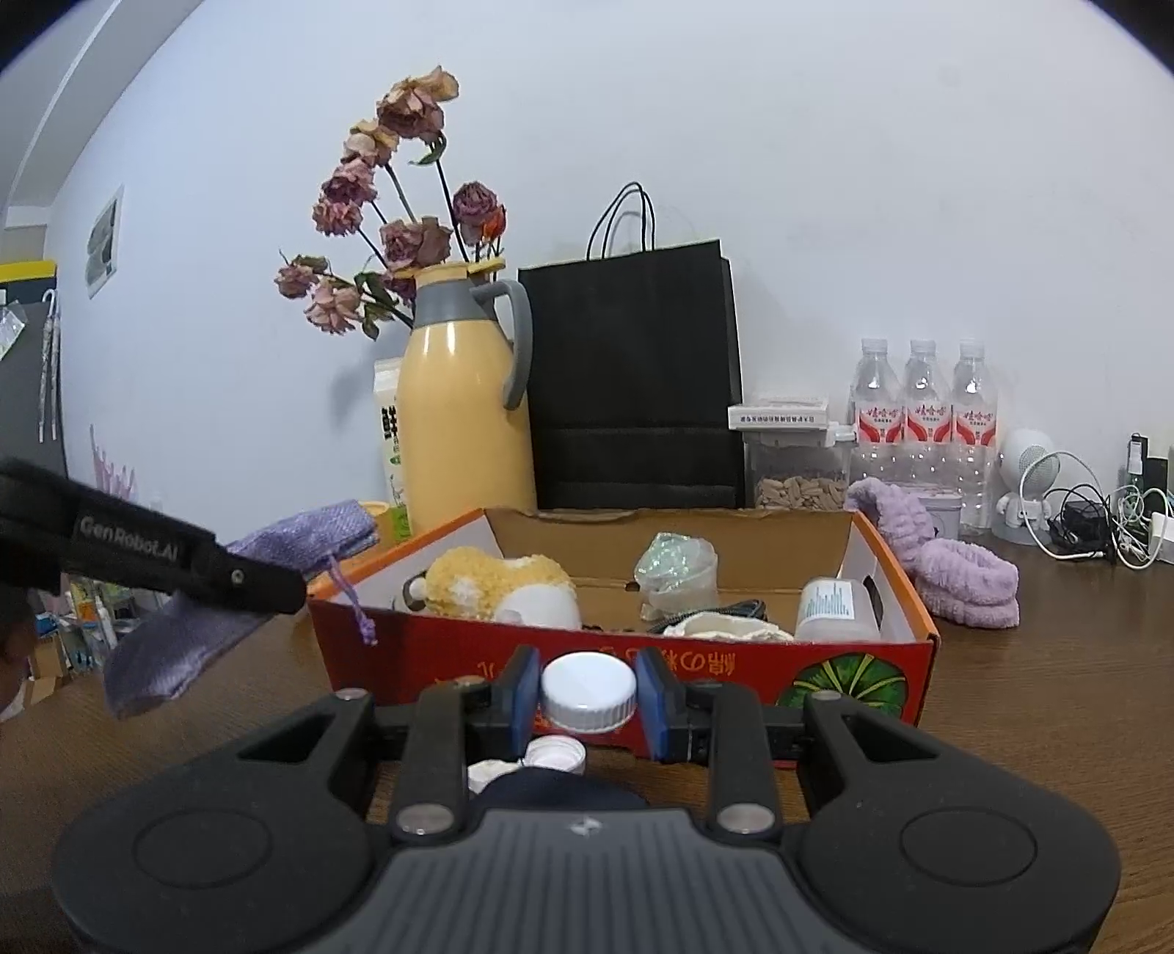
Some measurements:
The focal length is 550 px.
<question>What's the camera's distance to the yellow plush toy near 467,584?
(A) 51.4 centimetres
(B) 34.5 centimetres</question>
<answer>(B)</answer>
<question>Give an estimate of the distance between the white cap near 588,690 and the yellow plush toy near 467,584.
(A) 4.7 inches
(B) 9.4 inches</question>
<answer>(B)</answer>
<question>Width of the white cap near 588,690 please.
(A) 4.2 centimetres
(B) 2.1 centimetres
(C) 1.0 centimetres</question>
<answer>(B)</answer>
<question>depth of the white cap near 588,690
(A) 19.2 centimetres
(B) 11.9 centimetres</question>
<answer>(B)</answer>
